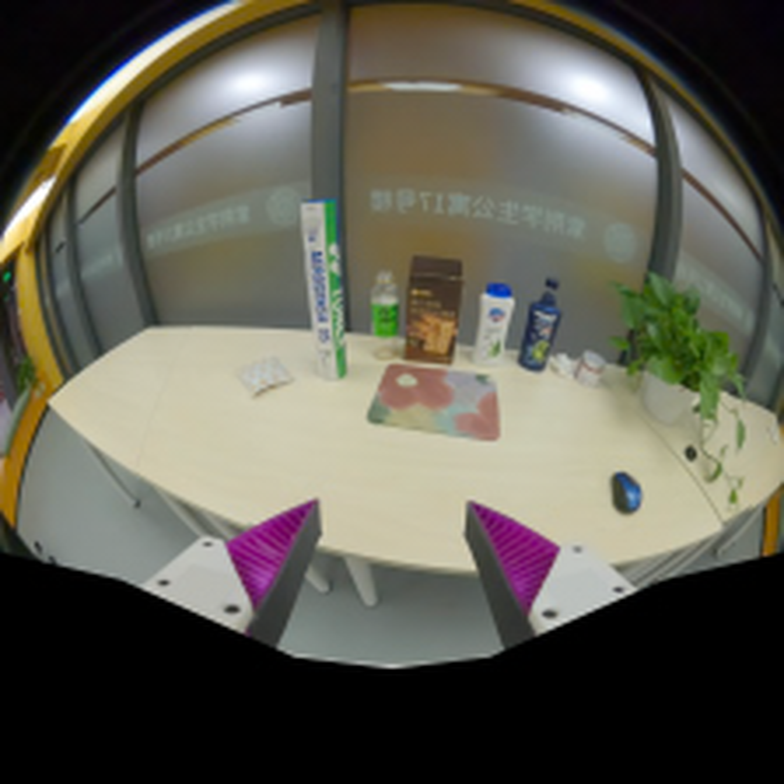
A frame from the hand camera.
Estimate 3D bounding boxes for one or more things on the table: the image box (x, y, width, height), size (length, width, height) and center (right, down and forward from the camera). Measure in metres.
blue computer mouse: [612, 472, 32, 42], [0.081, 0.050, 0.038], [0.408, 0.182, 0.400] m

